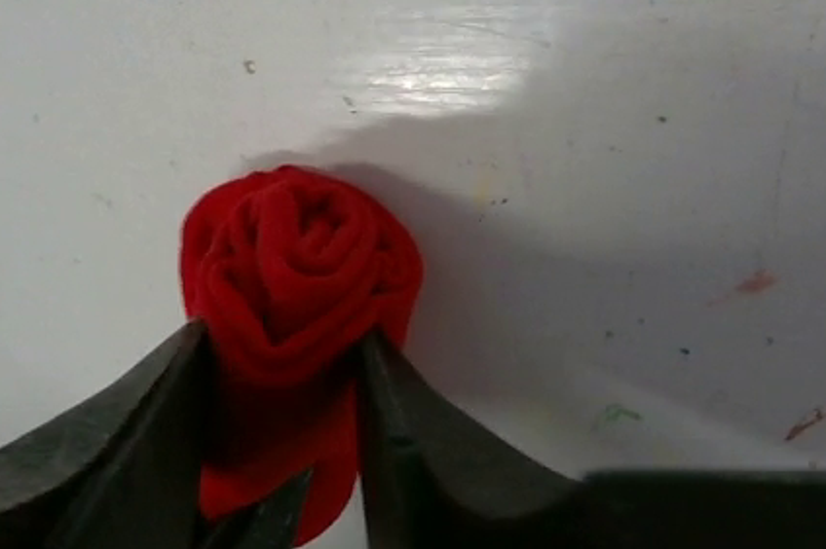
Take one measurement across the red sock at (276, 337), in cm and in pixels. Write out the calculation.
Actual size ≈ 7.2 cm
Endpoints: (220, 516), (328, 176)
Size in the image = sqrt((328 - 220)^2 + (516 - 176)^2) = 357 px
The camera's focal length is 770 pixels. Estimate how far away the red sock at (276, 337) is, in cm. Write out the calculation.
Depth = focal length * actual size / size in the image = 770 * 7.2 / 357 = 15.5 cm
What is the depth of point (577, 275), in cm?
14.0
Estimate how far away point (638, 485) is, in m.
0.03
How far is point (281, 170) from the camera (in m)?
0.17
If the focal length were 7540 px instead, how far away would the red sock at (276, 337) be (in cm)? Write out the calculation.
Depth = focal length * actual size / size in the image = 7540 * 7.2 / 357 = 152.1 cm
